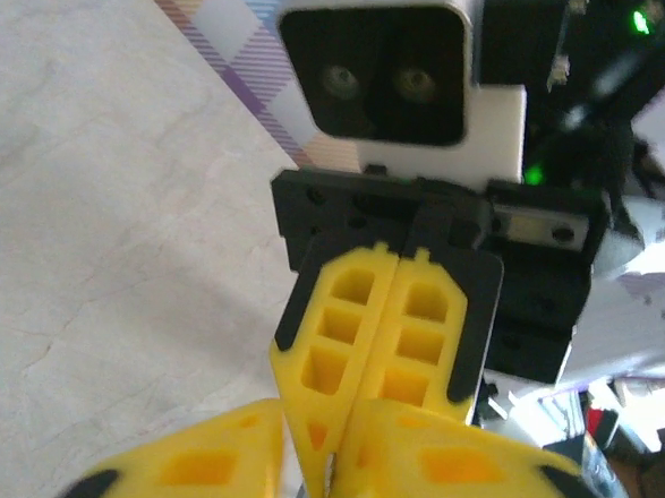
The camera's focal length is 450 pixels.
Along the camera's viewing axis, the spot at pixel (212, 238) is 476 millimetres out.
Depth comparison of the spot at pixel (299, 259) and the spot at pixel (83, 366): the farther is the spot at pixel (83, 366).
The estimated depth of the spot at pixel (94, 104) from the camera is 452 millimetres.
The spot at pixel (489, 434) is at a depth of 73 millimetres.
From the viewpoint of this photo, the spot at pixel (88, 451) is 295 millimetres away.
The spot at pixel (114, 211) appears at a camera distance of 406 millimetres.
